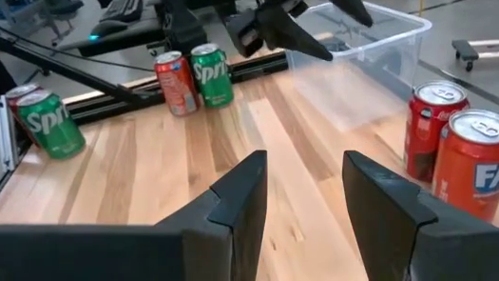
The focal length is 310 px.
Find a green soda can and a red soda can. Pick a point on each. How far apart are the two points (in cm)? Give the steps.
Green soda can: at (47, 119), depth ≈ 53.4 cm
Red soda can: at (15, 94), depth ≈ 56.0 cm
Offset in the image plane ≈ 8.9 cm
Depth offset = 56.0 - 53.4 = 2.6 cm
Distance = sqrt(offset in the image plane^2 + depth offset^2) = sqrt(8.9^2 + 2.6^2) = 9.3 cm
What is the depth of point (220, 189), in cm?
7.4
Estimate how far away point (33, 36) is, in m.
3.71
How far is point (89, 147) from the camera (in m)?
0.61
